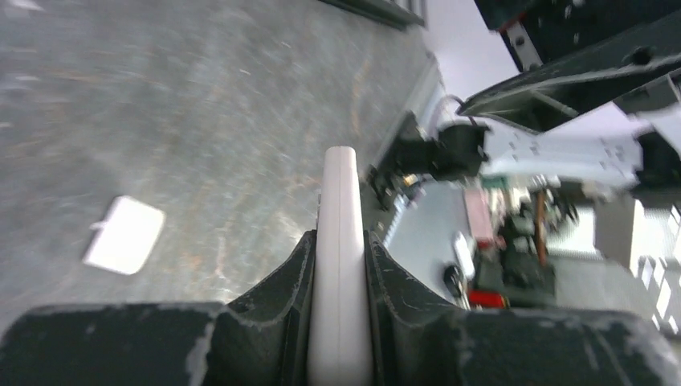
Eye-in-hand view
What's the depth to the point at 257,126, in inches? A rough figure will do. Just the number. 14
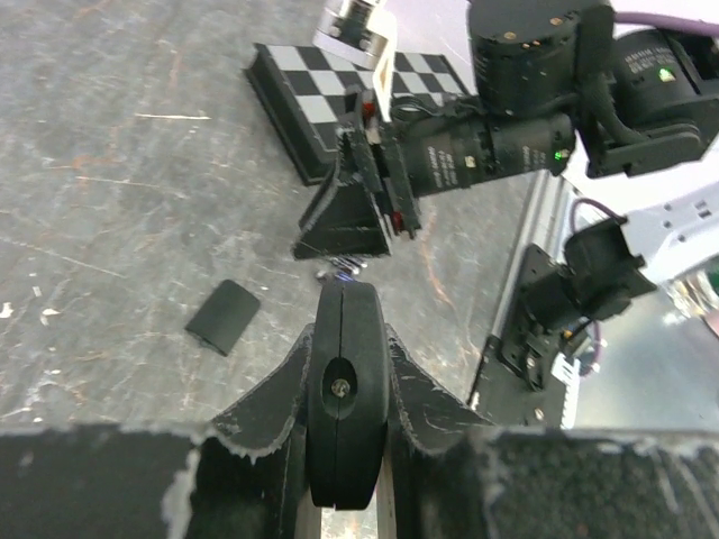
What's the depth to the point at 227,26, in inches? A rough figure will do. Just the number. 22
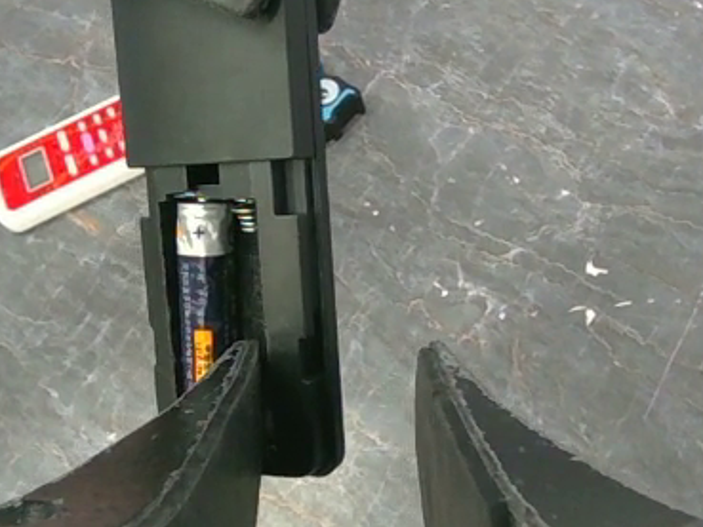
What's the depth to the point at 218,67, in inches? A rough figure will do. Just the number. 5
